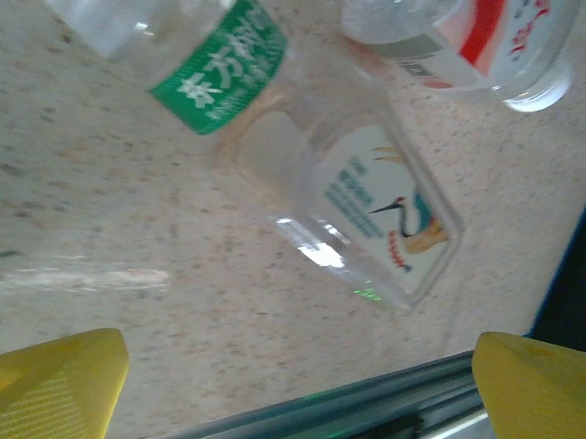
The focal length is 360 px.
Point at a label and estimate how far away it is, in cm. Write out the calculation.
Position in the image: (239, 58)
Edges: (179, 118), (272, 22)
Size in the image = √((272 − 179)² + (118 − 22)²) = 134 px
True size ≈ 3.5 cm
Distance = focal length × true size / size in the image = 360 × 3.5 / 134 = 9.4 cm
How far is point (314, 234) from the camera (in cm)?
11.7
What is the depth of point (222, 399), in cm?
19.1
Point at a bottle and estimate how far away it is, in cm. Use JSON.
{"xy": [312, 139], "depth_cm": 10.2}
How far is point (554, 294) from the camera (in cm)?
42.9
